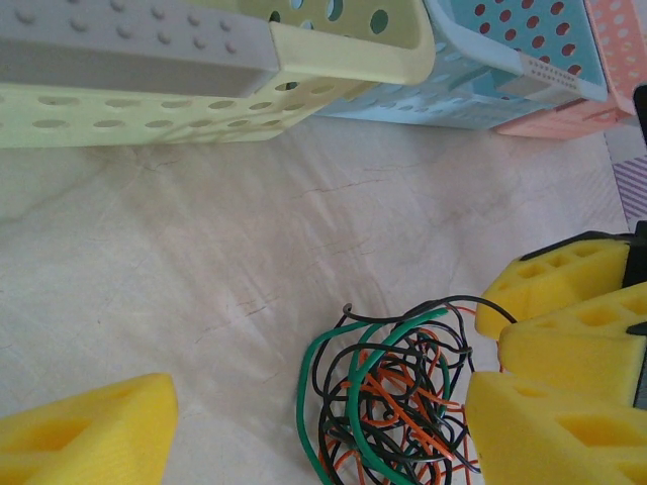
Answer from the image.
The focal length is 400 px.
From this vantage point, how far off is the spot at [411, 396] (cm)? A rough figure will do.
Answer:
17 cm
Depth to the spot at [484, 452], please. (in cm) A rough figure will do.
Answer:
9 cm
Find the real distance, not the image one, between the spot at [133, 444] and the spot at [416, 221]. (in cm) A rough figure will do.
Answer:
20 cm
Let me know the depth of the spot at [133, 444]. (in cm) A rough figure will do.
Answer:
7 cm
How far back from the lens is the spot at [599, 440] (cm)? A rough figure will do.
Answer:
7 cm
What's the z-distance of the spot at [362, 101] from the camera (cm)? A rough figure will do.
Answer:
19 cm
